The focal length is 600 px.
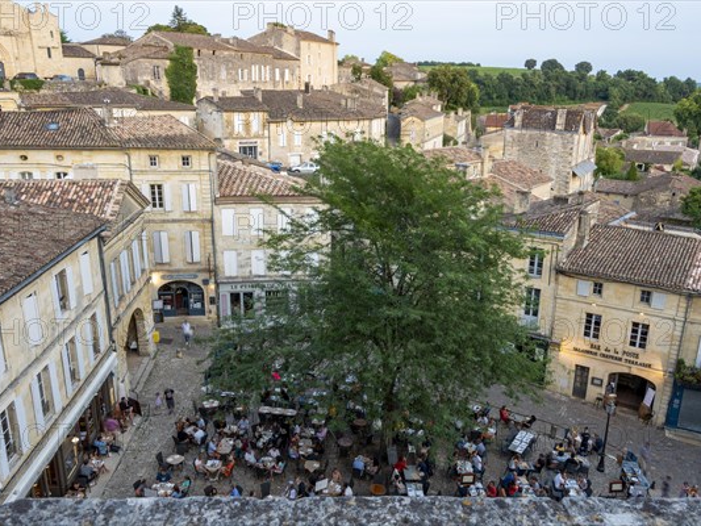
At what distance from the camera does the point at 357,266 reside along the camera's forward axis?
1722 cm

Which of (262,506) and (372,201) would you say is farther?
(372,201)

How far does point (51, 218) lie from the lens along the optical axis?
62.0 feet

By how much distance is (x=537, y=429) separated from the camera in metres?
23.1

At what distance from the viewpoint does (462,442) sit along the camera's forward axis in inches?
786

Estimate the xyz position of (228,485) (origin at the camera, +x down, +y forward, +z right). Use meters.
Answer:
(6.73, 18.04, -3.69)

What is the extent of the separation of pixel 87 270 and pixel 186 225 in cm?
1135

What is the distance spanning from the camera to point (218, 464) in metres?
18.0

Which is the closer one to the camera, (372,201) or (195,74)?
(372,201)

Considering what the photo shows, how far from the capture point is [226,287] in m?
31.4

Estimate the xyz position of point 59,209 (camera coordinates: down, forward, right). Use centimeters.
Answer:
(-182, 2055, -993)

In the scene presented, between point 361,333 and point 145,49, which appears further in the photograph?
point 145,49

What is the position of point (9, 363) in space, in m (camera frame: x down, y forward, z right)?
(2.37, 14.19, -8.03)

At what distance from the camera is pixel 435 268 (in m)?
16.8

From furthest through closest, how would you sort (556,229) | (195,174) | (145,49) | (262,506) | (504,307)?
(145,49), (195,174), (556,229), (504,307), (262,506)

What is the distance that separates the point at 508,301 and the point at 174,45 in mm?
55211

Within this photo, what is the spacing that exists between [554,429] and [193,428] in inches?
508

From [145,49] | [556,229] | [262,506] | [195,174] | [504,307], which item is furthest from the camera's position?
[145,49]

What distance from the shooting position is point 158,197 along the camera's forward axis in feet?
99.1

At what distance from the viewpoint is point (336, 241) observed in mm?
18684

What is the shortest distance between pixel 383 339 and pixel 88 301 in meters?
9.78

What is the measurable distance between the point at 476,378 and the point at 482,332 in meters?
1.68

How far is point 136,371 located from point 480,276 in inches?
632
